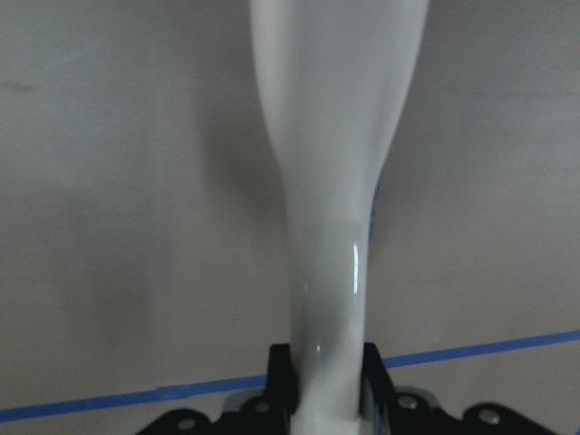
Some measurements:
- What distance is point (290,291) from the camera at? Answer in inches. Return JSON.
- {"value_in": 5.2}
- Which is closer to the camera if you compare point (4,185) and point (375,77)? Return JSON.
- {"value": "point (375,77)"}
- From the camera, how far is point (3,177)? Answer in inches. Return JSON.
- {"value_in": 6.0}
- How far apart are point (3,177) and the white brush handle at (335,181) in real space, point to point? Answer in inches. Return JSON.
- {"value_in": 4.9}
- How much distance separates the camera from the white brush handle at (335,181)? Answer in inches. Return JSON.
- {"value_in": 4.7}
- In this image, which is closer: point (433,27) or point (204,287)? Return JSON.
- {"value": "point (433,27)"}
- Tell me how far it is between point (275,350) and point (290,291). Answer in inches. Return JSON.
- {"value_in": 1.2}
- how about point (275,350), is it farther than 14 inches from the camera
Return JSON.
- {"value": false}
